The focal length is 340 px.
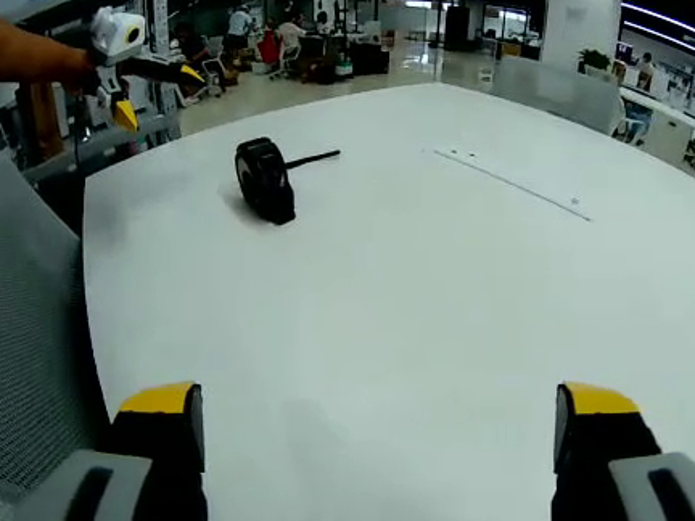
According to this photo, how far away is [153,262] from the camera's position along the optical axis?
340 mm

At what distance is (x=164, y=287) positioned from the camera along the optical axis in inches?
12.31

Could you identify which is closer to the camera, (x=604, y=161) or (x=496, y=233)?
(x=496, y=233)

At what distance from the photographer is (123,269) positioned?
332 millimetres

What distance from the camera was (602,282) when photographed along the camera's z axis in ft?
0.98

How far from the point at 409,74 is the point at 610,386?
524.3 centimetres

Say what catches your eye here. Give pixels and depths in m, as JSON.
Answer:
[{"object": "tape measure", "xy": [266, 176], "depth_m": 0.375}]

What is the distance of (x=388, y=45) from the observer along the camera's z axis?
5.05 metres

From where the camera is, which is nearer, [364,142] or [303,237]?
[303,237]

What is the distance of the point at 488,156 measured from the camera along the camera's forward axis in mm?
554

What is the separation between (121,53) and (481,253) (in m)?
0.55

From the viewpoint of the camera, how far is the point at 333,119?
2.364 ft

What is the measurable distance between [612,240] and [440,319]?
0.29m

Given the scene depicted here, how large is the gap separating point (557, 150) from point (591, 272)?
0.43m

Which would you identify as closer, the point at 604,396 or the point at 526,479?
the point at 604,396

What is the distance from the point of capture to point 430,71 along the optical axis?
463.3 cm

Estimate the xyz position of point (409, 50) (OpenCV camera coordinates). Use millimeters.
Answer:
(1038, -3699, 5080)

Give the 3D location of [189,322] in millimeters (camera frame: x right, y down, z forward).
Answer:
(-143, 58, 279)
